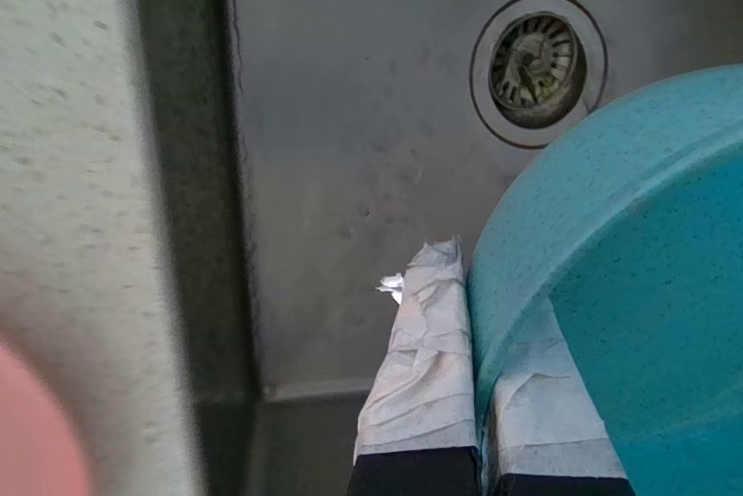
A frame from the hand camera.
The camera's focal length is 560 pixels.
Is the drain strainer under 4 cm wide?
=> no
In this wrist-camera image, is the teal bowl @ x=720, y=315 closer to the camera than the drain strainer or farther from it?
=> closer
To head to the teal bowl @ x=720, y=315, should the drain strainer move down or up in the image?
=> down
